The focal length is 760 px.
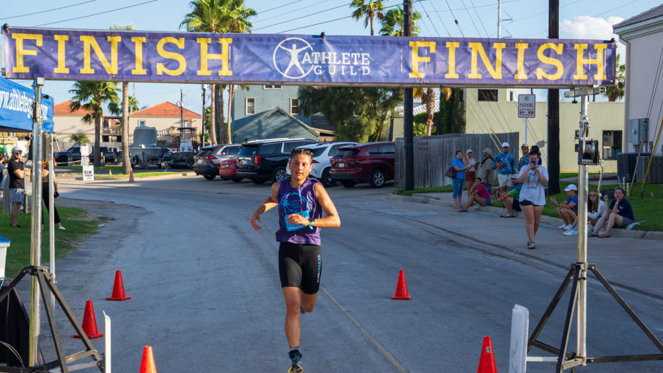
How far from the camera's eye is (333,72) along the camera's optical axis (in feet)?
35.3

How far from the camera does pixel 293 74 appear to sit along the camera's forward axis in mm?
10466

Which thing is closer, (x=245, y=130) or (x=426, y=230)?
(x=426, y=230)

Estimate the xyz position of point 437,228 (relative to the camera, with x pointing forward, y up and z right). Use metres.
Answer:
(17.46, -0.96, 2.41)

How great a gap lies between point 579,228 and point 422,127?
4968cm

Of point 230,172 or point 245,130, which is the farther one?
point 245,130

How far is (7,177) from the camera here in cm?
1865

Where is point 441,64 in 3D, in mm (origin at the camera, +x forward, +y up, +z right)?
(10971, 1736, 1571)

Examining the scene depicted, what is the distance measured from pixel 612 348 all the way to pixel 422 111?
61.3 m

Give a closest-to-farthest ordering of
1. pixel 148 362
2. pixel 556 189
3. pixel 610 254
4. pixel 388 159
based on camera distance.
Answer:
pixel 148 362 → pixel 610 254 → pixel 556 189 → pixel 388 159

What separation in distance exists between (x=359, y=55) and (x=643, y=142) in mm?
16474

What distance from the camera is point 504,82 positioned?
10971 millimetres

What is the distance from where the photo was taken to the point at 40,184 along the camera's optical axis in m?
5.89

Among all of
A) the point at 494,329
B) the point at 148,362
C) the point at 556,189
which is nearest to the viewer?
the point at 148,362

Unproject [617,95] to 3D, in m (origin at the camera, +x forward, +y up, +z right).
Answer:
(57.77, 6.76, 21.32)

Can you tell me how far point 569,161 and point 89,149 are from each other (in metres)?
24.5

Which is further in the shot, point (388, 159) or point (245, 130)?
point (245, 130)

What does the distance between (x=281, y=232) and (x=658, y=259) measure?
28.0ft

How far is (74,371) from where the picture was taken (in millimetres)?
6386

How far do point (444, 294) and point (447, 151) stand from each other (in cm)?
1946

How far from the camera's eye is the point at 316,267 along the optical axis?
6214 mm

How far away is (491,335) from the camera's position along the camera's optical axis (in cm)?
746

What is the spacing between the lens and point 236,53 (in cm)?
1030
